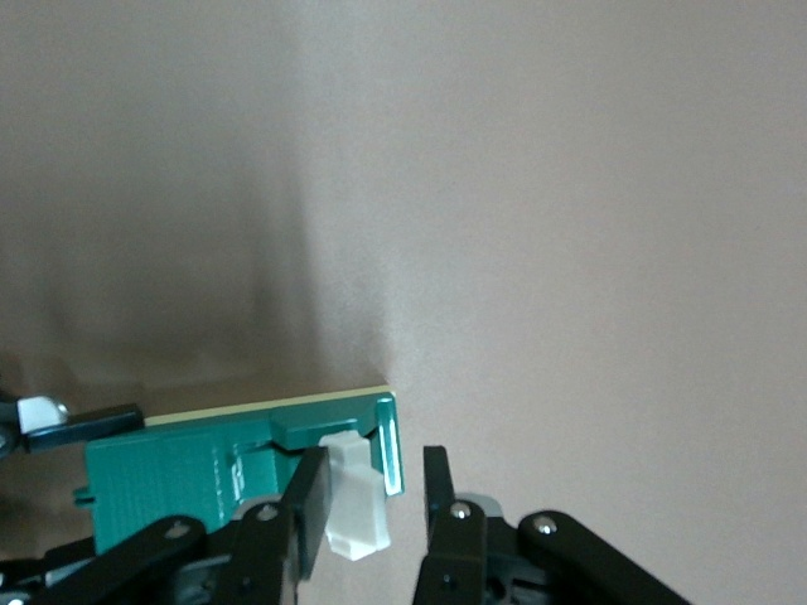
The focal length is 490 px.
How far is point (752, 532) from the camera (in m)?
0.278
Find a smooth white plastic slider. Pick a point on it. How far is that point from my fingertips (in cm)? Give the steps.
Where the fingertips would meet: at (374, 482), depth ≈ 16.4 cm
Smooth white plastic slider: at (357, 532), depth ≈ 15.9 cm
Ahead = object depth - fingertip depth = 15.9 - 16.4 = -0.5 cm
Right of the fingertips ≈ -0.5 cm
Down from the fingertips ≈ 1.5 cm
Total distance = sqrt(ahead^2 + right^2 + down^2) = sqrt((-0.5)^2 + (-0.5)^2 + 1.5^2) = 1.7 cm
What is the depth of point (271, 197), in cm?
21.8
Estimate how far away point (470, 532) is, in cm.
11.0
